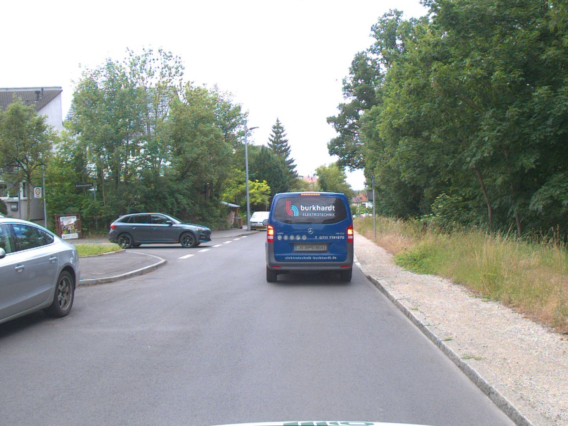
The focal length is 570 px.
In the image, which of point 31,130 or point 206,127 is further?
point 206,127

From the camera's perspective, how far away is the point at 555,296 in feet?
25.1

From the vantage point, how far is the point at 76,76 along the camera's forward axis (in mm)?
33559

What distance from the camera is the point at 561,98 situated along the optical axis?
16.4 metres

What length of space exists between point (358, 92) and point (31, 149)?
114 feet

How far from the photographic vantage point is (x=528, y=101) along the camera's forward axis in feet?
58.6

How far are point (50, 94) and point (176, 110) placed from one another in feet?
31.3

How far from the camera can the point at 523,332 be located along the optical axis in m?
6.57

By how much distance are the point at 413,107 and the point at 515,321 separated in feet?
49.5

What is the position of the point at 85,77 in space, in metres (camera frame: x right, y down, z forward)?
(-11.52, -7.49, 33.46)

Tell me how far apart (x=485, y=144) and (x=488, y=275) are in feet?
32.3

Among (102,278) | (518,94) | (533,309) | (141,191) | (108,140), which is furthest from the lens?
(141,191)

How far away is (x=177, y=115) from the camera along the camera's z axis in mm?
38387

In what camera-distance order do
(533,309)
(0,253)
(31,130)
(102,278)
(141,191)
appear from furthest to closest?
(141,191), (31,130), (102,278), (533,309), (0,253)

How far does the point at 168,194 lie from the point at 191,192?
9.59ft

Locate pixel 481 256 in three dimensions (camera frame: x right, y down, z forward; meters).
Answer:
(4.06, 0.86, 11.67)

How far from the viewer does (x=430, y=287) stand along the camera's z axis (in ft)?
34.5

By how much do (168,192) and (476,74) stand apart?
23.0 metres

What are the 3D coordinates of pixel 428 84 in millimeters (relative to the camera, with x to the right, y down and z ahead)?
(5052, -4264, 19854)

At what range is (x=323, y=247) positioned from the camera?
11.6 metres

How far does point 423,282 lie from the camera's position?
11218mm

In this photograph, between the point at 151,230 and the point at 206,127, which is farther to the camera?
the point at 206,127

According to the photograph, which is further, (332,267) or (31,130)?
(31,130)
